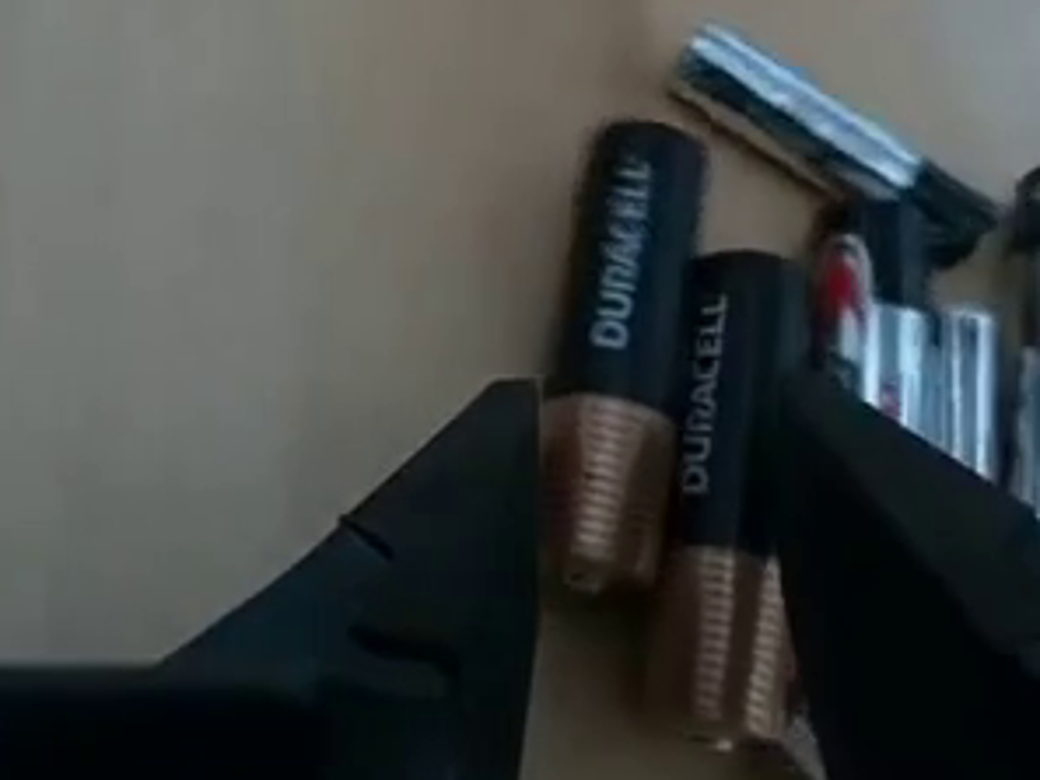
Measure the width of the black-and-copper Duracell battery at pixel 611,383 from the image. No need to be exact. About 12 mm.
